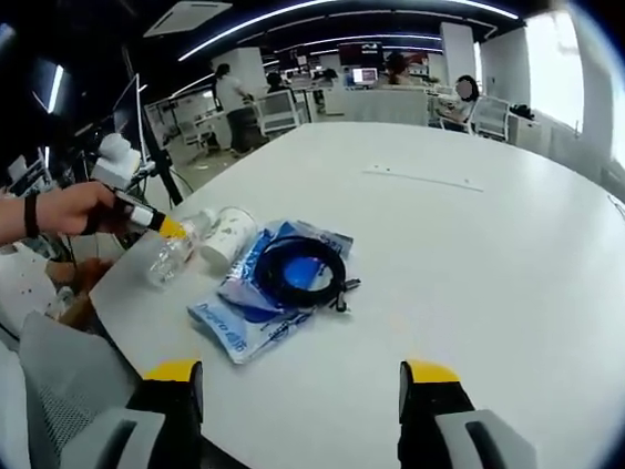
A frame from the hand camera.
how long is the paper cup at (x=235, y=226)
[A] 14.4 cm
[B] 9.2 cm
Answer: B
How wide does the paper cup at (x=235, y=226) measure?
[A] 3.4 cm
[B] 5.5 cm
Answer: B
